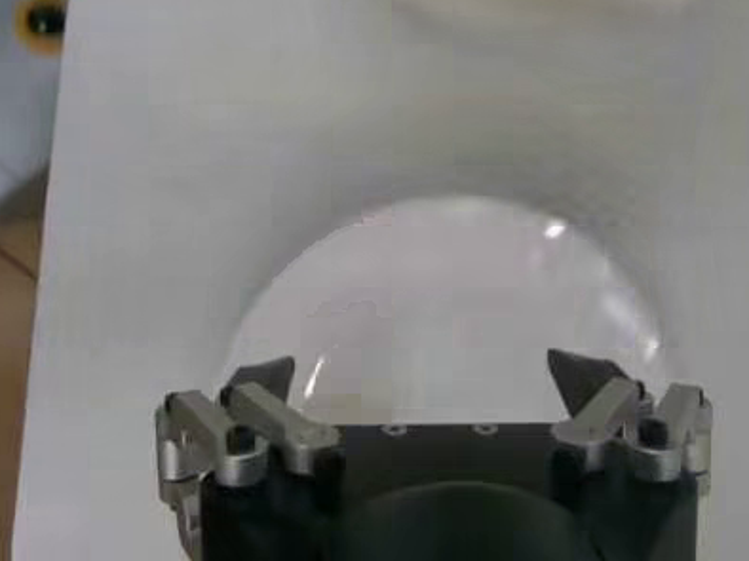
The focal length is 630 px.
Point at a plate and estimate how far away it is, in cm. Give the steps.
Location: (449, 290)
Edges: (249, 313), (644, 308)
Size in pixels = √((644 - 249)² + (313 - 308)²) = 395 px
Actual size ≈ 26.6 cm
Distance = focal length × actual size / size in pixels = 630 × 26.6 / 395 = 42.4 cm
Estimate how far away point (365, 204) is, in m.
0.416
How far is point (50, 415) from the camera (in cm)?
37.7
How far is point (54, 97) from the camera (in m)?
0.844
